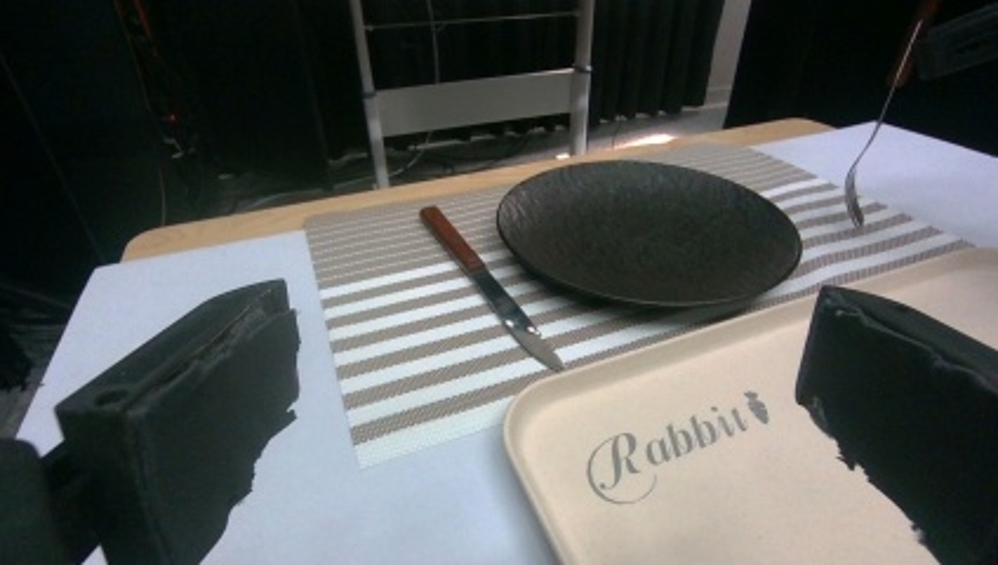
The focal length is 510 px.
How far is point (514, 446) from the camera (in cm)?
22.5
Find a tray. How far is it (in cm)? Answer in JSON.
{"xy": [681, 469], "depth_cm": 22.1}
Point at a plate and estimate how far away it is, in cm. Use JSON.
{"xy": [650, 234], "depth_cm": 37.7}
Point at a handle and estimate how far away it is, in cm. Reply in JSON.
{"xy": [434, 220], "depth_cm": 40.1}
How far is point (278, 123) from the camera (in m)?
1.621
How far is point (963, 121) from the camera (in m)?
0.997
